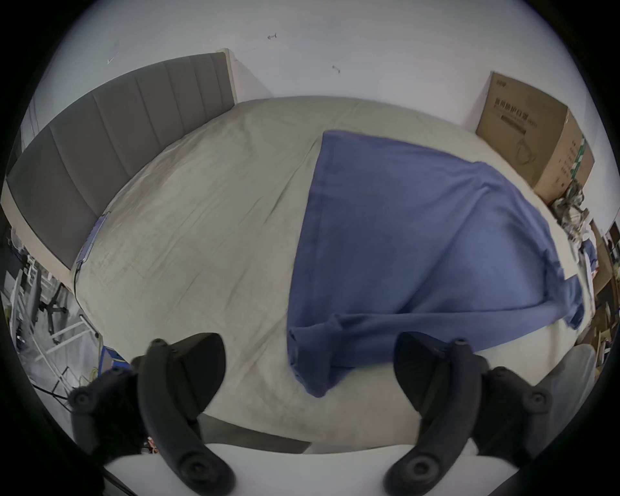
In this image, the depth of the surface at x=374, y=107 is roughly 619 mm.
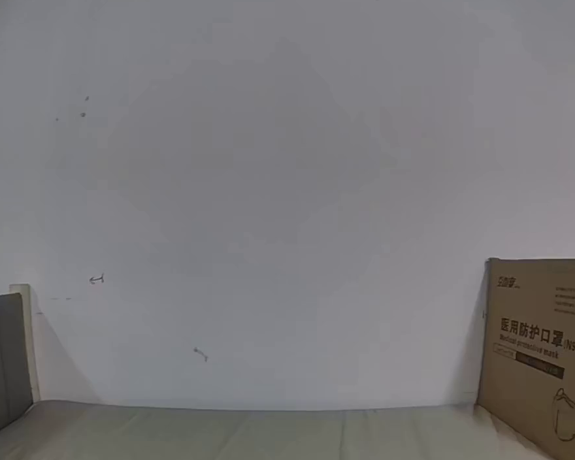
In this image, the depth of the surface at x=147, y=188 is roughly 1087 mm.
